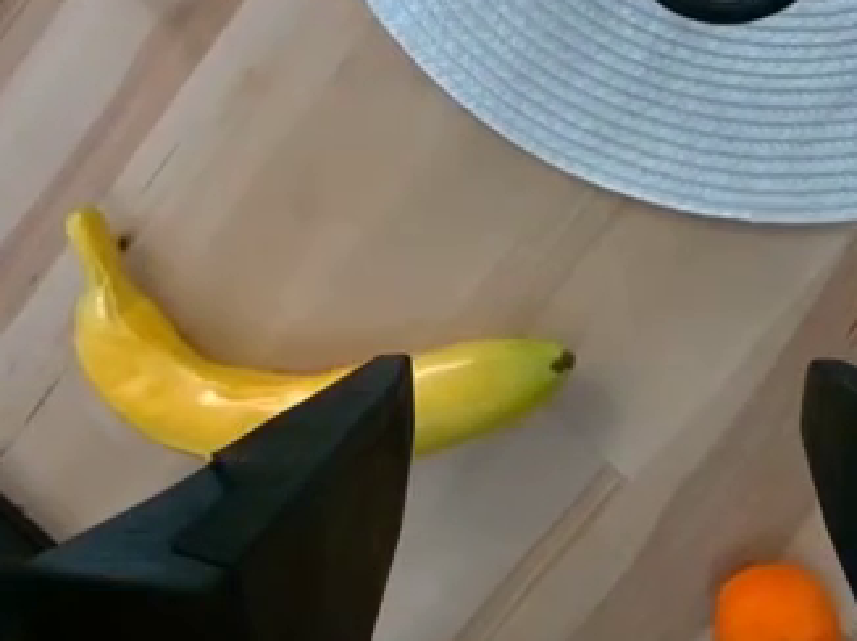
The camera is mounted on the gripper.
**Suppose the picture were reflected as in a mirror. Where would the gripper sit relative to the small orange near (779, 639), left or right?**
Right.

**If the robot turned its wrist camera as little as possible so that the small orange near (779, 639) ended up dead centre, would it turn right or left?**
Right.

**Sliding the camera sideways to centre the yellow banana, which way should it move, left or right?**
Left.

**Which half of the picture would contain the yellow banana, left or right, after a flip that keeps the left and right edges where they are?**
Left.

